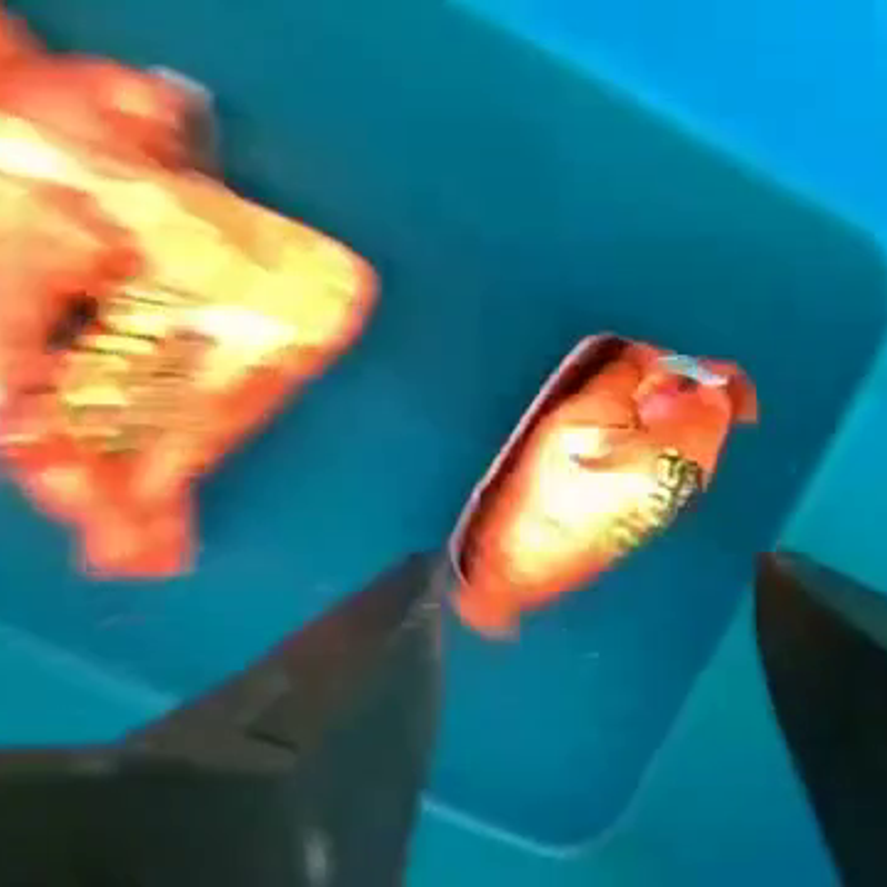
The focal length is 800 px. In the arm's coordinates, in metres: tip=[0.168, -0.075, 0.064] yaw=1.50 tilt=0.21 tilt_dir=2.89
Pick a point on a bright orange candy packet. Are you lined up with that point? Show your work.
Bright orange candy packet: pixel (604, 466)
Going straight down, the gripper lands at: (579, 496)
Gap right in the image ~ 0.006 m
Gap up in the image ~ 0.005 m
Image right, in the arm's axes = (cos(yaw), sin(yaw)) = (cos(1.50), sin(1.50)) = (0.071, 0.997)
Image up, in the arm's axes = (-sin(yaw), cos(yaw)) = (-0.997, 0.071)
Move = gap right * image right + gap up * image up = 0.006 * (0.071, 0.997) + 0.005 * (-0.997, 0.071) = (-0.005, 0.006) m
New position = tip + move = (0.168, -0.075) + (-0.005, 0.006) = (0.163, -0.069) m
Distance to move = sqrt((-0.005)**2 + 0.006**2) = 0.008 m
Lined up (within 0.02 m)? 0.008 < 0.02, so yes
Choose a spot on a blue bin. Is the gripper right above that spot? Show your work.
Blue bin: pixel (747, 181)
Going straight down, the gripper lands at: (579, 496)
Gap right in the image ~ 0.039 m
Gap up in the image ~ 0.065 m
Image right, in the arm's axes = (cos(yaw), sin(yaw)) = (cos(1.50), sin(1.50)) = (0.071, 0.997)
Image up, in the arm's axes = (-sin(yaw), cos(yaw)) = (-0.997, 0.071)
Move = gap right * image right + gap up * image up = 0.039 * (0.071, 0.997) + 0.065 * (-0.997, 0.071) = (-0.062, 0.043) m
New position = tip + move = (0.168, -0.075) + (-0.062, 0.043) = (0.106, -0.032) m
Distance to move = sqrt((-0.062)**2 + 0.043**2) = 0.075 m
Lined up (within 0.02 m)? 0.075 >= 0.02, so no
